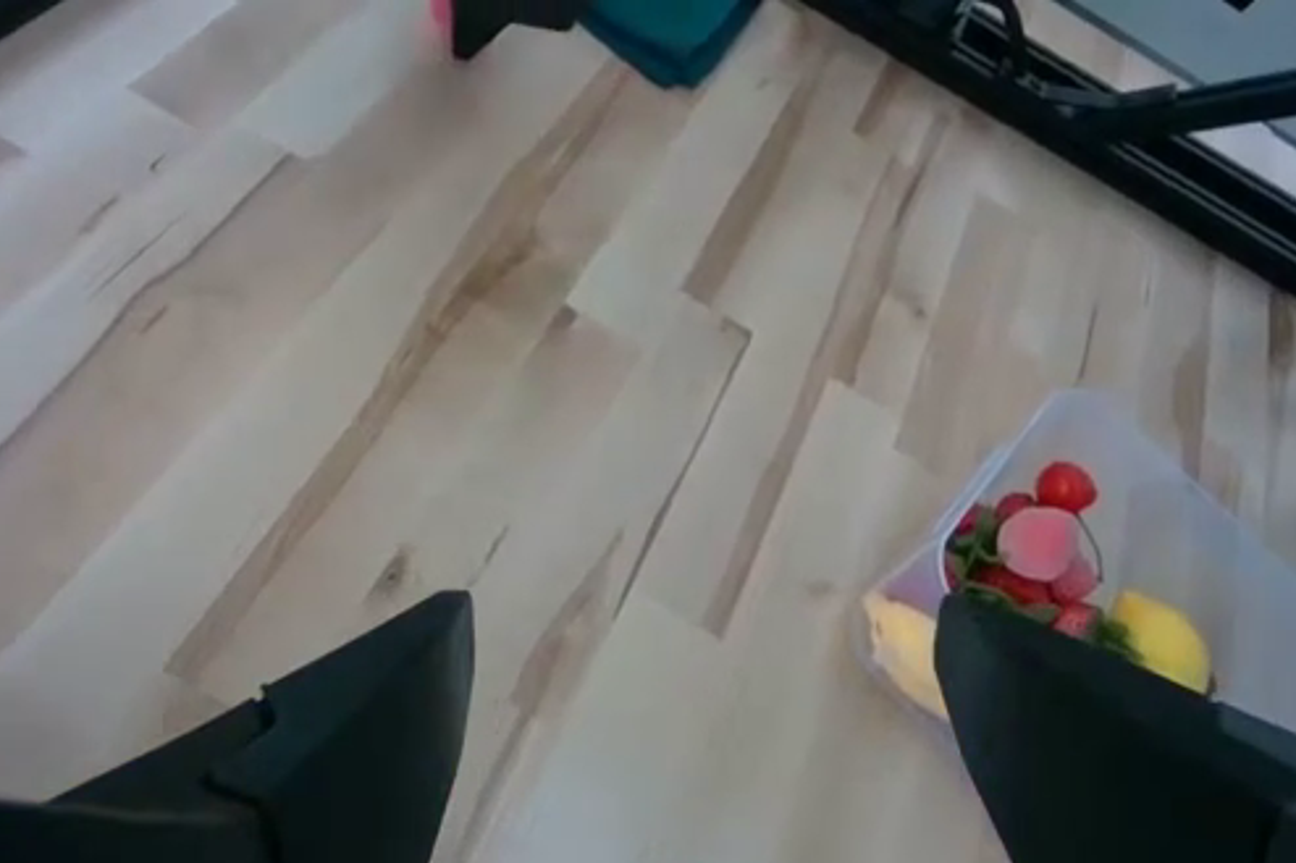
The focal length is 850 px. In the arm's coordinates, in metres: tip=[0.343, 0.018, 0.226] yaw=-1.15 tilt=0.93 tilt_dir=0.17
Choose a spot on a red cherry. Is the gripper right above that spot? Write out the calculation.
Red cherry: pixel (1063, 486)
Going straight down, the gripper lands at: (462, 850)
Error right in the image: about 0.245 m
Error up in the image: about 0.153 m
Image right, in the arm's axes = (cos(yaw), sin(yaw)) = (cos(-1.15), sin(-1.15)) = (0.408, -0.913)
Image up, in the arm's axes = (-sin(yaw), cos(yaw)) = (0.913, 0.408)
Move = error right * image right + error up * image up = 0.245 * (0.408, -0.913) + 0.153 * (0.913, 0.408) = (0.240, -0.161) m
New position = tip + move = (0.343, 0.018) + (0.240, -0.161) = (0.583, -0.143) m
Distance to move = sqrt(0.240^2 + (-0.161)^2) = 0.289 m
Lined up (within 0.02 m)? 0.289 >= 0.02, so no
